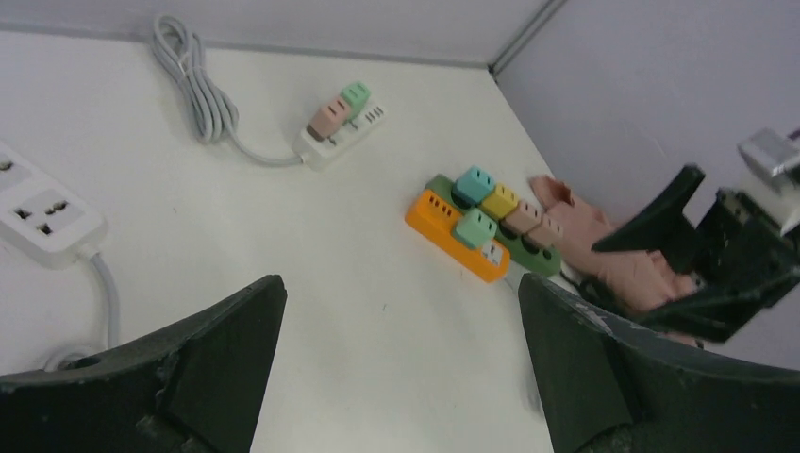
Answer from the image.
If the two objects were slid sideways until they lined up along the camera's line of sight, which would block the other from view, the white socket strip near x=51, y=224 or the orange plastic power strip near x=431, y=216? the white socket strip
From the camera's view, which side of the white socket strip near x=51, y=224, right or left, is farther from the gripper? left
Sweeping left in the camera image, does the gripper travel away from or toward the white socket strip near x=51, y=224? toward
